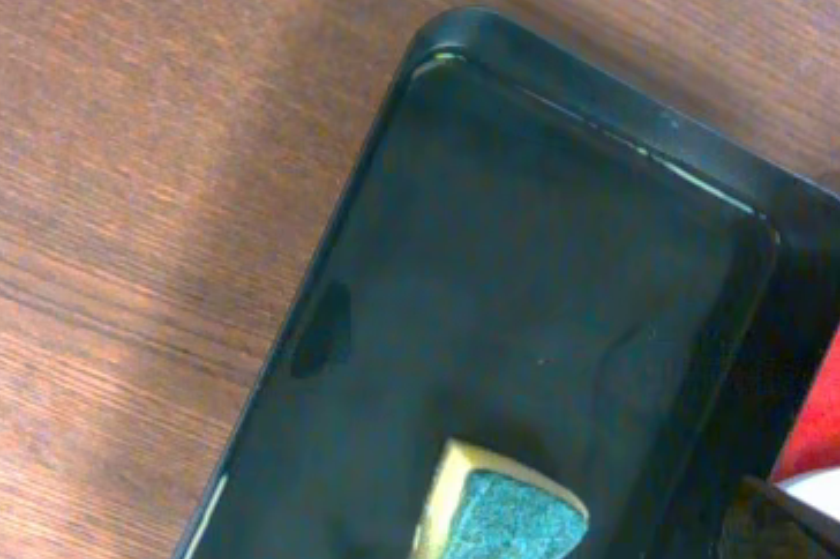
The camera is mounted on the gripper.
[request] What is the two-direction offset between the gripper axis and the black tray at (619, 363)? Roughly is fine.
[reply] It's 0.11 m to the right and 0.10 m down in the gripper's frame.
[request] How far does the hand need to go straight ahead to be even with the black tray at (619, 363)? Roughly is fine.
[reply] Around 0.18 m to go.
